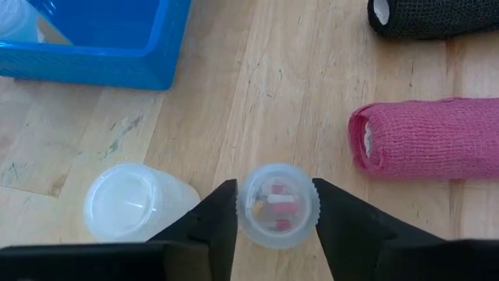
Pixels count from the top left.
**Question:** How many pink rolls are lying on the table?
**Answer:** One

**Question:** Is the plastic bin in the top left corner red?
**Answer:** No, the bin is blue.

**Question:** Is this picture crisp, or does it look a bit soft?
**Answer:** A bit soft

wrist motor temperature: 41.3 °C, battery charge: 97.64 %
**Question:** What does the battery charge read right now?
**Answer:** 97.64 %

